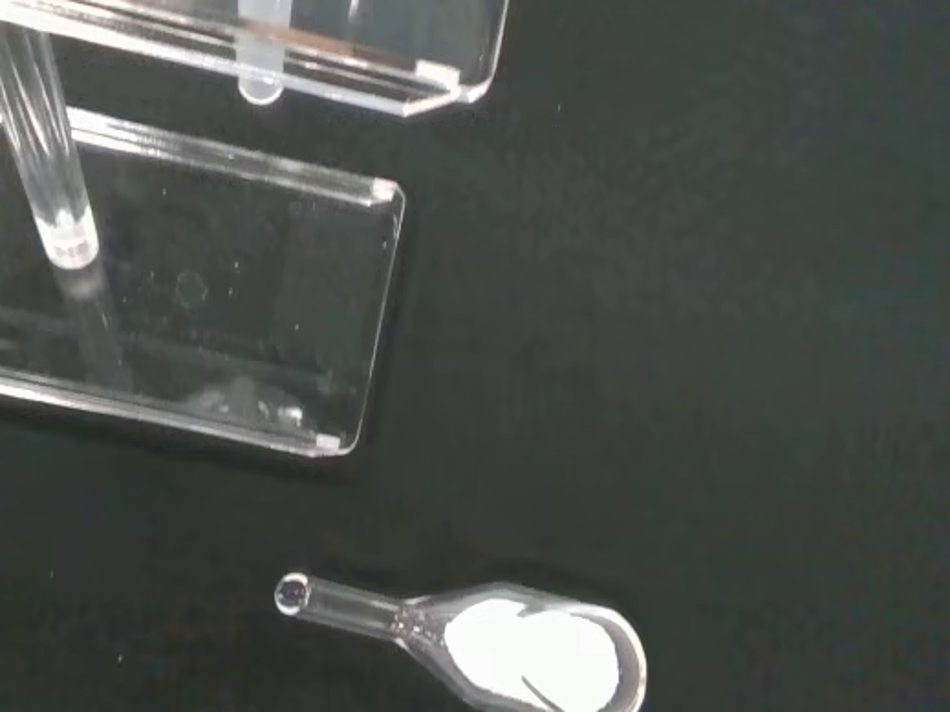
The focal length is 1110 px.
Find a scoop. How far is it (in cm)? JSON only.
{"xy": [533, 654], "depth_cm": 32.1}
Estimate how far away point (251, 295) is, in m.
0.36
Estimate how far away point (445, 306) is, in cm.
36.6
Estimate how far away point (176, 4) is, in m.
0.18
